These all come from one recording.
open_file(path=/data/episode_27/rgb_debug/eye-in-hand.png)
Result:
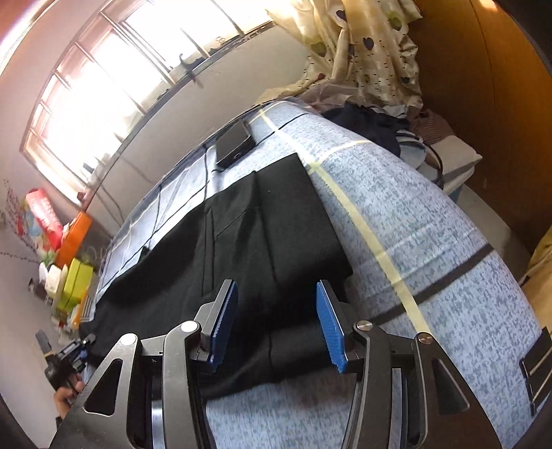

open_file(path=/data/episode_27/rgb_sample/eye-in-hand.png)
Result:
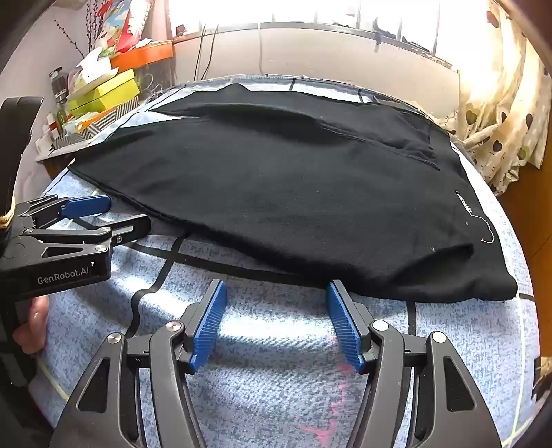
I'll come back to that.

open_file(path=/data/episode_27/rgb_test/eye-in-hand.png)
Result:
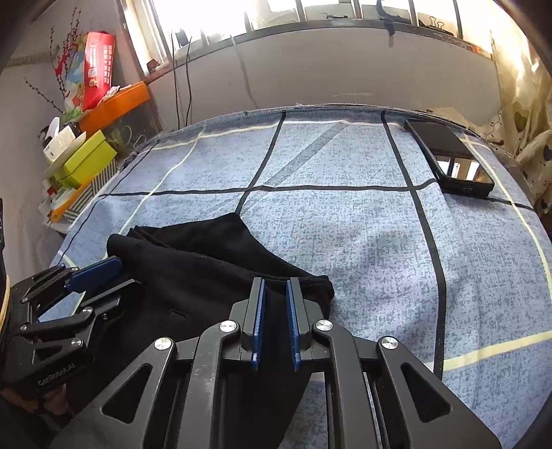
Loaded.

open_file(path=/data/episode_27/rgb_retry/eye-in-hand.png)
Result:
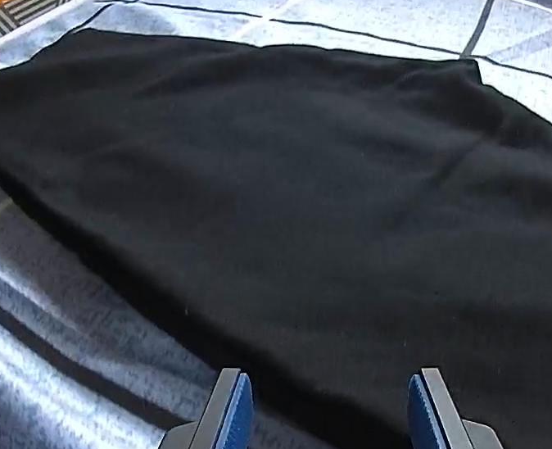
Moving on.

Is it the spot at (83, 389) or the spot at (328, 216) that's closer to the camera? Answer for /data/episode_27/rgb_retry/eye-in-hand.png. spot at (83, 389)
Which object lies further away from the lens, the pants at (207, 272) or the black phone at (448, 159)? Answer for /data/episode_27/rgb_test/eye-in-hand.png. black phone
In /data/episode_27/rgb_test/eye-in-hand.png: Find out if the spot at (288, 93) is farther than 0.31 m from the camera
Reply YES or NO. YES
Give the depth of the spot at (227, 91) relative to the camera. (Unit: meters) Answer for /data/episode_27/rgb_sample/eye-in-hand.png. 0.371
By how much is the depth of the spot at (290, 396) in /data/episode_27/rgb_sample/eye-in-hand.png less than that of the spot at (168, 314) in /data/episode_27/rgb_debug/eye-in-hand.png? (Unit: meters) 0.115
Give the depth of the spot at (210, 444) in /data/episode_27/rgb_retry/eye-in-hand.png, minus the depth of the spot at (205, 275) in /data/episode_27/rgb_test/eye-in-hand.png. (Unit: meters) -0.040
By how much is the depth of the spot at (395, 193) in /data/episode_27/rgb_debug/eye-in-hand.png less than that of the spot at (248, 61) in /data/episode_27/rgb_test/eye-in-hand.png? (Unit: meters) 0.286
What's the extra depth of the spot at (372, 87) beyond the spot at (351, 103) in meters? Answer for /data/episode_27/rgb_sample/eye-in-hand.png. 0.194
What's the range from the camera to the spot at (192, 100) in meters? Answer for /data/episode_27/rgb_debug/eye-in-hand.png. 0.559
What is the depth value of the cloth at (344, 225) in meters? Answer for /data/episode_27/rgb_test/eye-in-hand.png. 0.157
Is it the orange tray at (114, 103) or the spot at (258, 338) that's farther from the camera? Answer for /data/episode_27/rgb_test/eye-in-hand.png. orange tray at (114, 103)
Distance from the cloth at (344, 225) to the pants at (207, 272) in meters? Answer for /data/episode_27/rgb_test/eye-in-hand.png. 0.106
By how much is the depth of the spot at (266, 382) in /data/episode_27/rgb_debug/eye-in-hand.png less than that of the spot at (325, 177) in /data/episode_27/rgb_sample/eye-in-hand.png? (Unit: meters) 0.067
